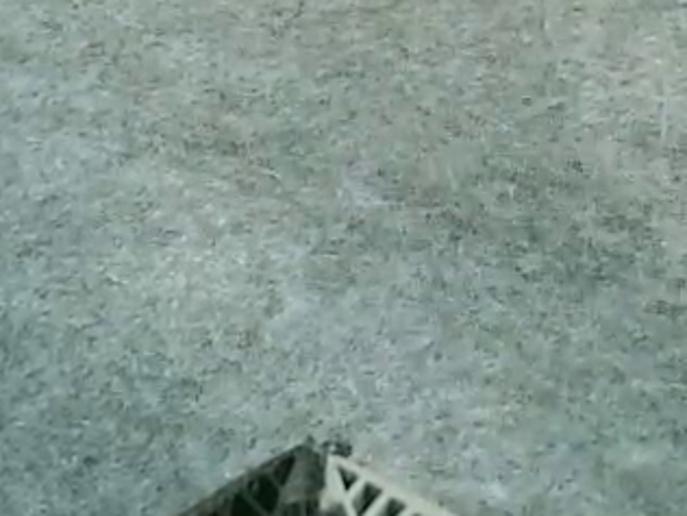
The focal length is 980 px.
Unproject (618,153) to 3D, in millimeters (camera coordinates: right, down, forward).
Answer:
(67, -25, 237)

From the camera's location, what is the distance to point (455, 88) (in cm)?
25.3

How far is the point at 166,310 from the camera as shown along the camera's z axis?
0.226 meters

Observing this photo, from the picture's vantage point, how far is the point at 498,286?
0.727 feet

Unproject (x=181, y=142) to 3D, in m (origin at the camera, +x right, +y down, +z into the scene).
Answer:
(-0.041, -0.029, 0.251)

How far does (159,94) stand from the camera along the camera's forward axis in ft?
0.854

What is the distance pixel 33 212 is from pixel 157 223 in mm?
32

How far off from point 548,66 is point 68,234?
0.127 m

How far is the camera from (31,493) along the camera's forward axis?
0.677ft

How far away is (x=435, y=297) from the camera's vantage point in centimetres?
22.2

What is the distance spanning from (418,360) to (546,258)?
39 millimetres

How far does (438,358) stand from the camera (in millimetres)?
214

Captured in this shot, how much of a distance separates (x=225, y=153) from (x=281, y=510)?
14.4cm

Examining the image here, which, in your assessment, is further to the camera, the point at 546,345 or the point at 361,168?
the point at 361,168

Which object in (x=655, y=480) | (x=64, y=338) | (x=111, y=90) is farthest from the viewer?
(x=111, y=90)

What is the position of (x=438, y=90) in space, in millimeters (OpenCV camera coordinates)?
(24, -43, 253)

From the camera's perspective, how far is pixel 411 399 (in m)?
0.209

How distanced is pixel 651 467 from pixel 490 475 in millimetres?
33

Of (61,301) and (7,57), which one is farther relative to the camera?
(7,57)

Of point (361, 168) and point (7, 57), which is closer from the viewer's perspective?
point (361, 168)

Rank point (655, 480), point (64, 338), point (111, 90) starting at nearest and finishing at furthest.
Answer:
point (655, 480) < point (64, 338) < point (111, 90)

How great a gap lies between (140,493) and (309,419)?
0.038m

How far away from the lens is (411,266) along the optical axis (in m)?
0.226
